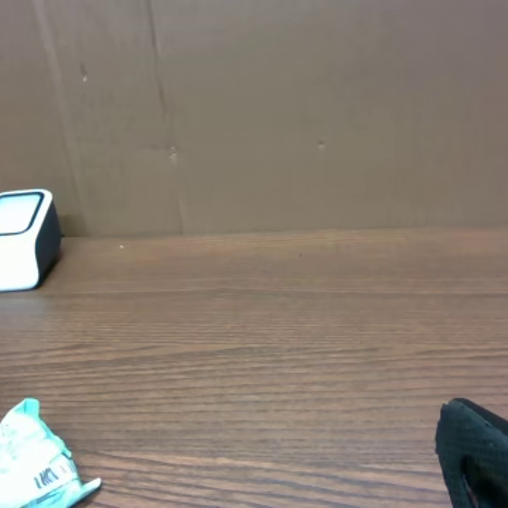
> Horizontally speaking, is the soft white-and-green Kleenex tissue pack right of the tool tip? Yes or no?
no
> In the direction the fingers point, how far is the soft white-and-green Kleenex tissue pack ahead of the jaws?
approx. 12.3 centimeters
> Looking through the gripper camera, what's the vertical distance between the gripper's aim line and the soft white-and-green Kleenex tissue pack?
down: 16.4 centimeters
